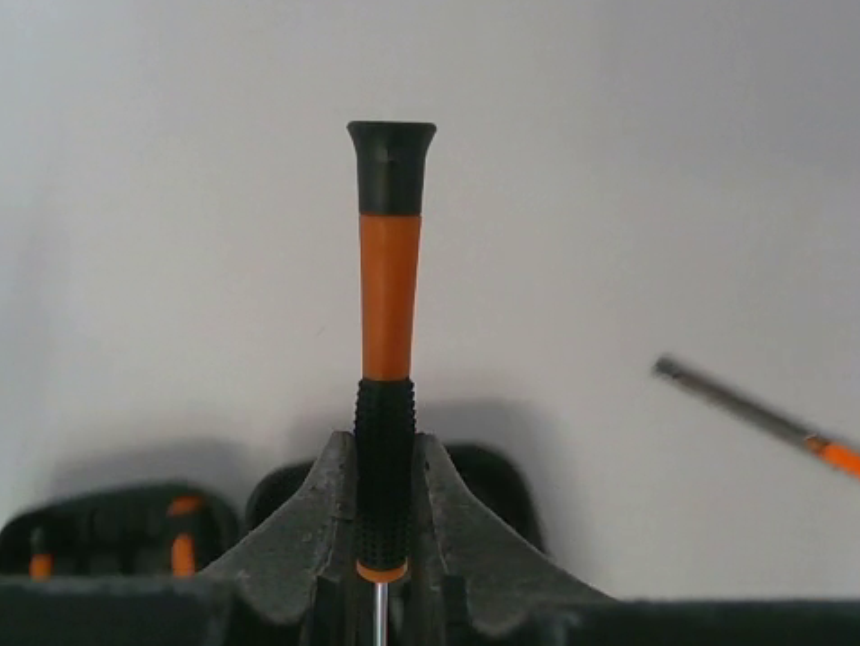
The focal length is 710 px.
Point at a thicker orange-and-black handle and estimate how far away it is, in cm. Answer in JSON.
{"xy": [392, 148], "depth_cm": 12.0}
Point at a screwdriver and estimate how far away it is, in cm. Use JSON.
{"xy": [855, 464], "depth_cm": 31.8}
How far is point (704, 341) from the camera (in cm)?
34.4
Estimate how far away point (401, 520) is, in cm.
14.5
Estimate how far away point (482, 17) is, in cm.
39.0
